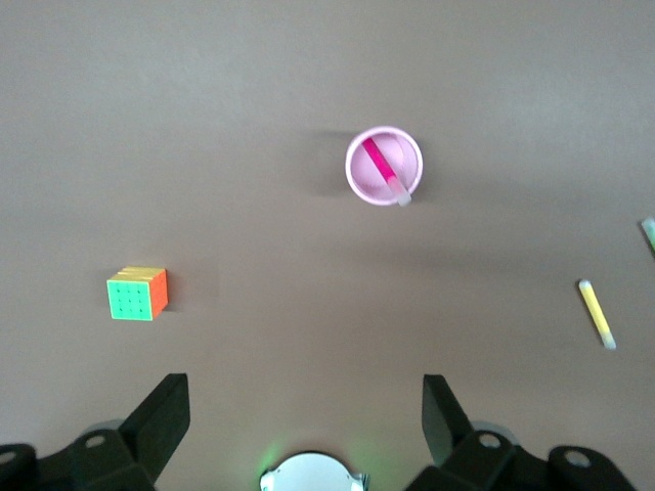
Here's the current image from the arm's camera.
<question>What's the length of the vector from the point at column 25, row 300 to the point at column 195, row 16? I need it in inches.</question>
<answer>About 20.1 inches.</answer>
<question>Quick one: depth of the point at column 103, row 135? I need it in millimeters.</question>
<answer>About 553 millimeters.</answer>
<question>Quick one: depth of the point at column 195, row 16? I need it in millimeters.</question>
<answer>About 507 millimeters.</answer>
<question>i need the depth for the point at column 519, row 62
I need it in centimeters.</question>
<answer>About 51.8 centimeters.</answer>
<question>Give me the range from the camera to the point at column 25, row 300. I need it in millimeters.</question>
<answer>About 629 millimeters.</answer>
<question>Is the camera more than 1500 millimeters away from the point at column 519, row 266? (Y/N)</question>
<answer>N.</answer>
